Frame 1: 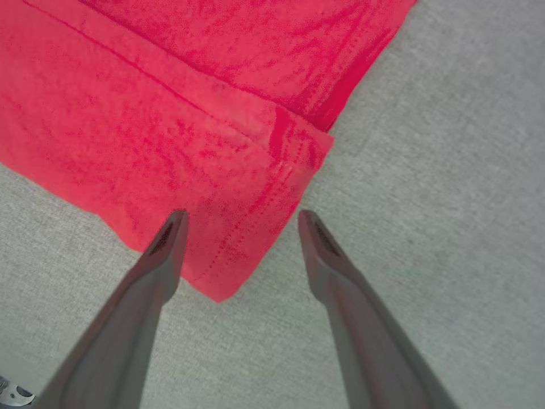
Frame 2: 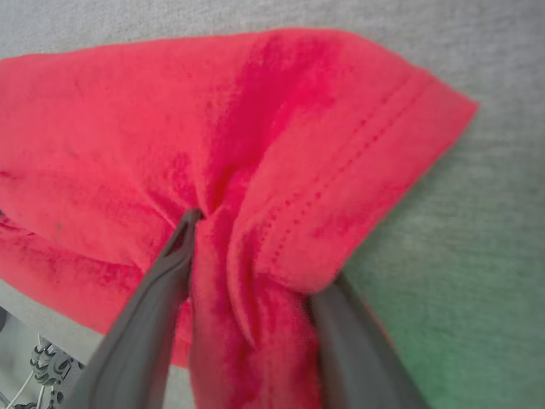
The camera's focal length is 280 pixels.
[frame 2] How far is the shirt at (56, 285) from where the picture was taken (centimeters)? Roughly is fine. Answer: 15
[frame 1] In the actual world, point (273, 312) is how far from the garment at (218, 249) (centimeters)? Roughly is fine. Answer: 4
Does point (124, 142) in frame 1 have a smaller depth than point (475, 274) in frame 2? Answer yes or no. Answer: no
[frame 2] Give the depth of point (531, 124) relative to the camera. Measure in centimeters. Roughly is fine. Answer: 7
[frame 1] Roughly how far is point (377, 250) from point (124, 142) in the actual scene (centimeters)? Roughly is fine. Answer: 13
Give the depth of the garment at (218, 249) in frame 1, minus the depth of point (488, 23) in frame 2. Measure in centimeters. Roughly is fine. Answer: 6
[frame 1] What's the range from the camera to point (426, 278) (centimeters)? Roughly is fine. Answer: 15
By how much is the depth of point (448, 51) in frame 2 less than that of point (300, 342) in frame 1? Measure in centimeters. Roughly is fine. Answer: 7
